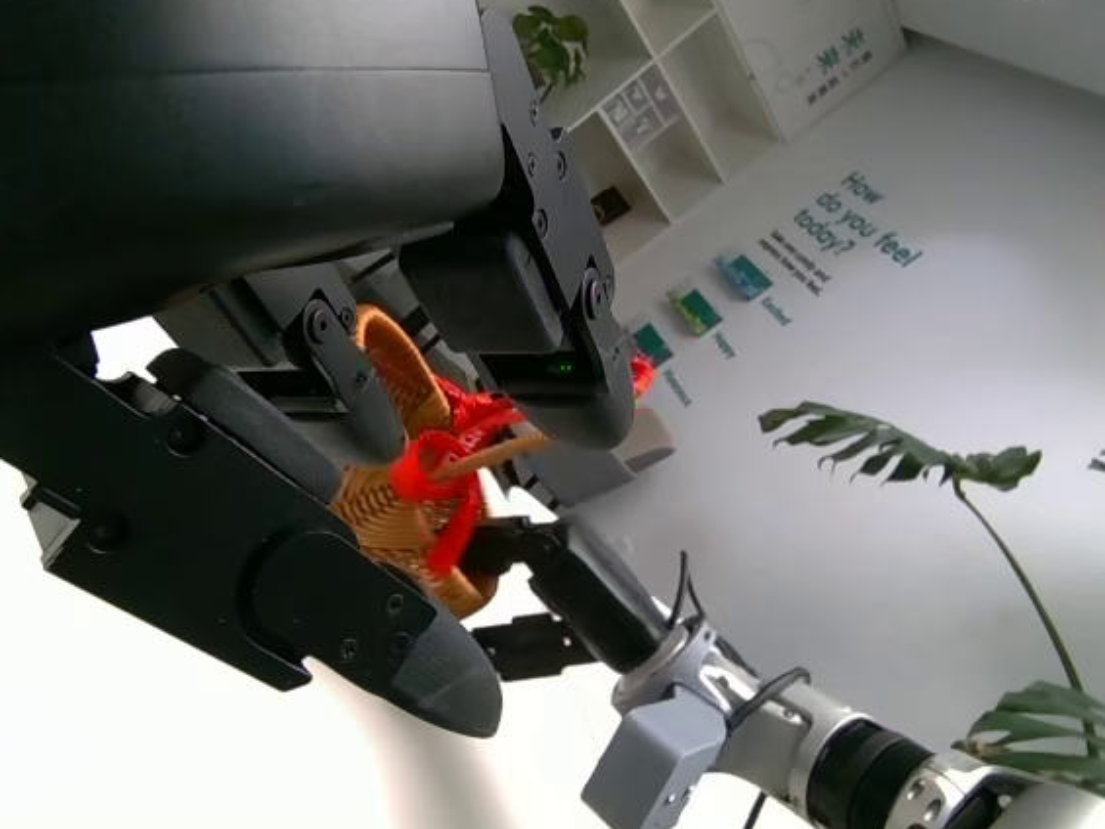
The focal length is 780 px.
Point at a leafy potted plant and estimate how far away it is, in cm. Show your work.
Pixel: (552, 42)
Endpoints: (542, 6), (572, 85)
Size in pixels = sqrt((572 - 542)^2 + (85 - 6)^2) = 85 px
True size: about 36.9 cm
Depth = focal length * true size / size in pixels = 780 * 36.9 / 85 = 338.6 cm
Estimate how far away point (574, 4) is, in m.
3.543
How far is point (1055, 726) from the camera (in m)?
1.209
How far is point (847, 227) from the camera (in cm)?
334.4
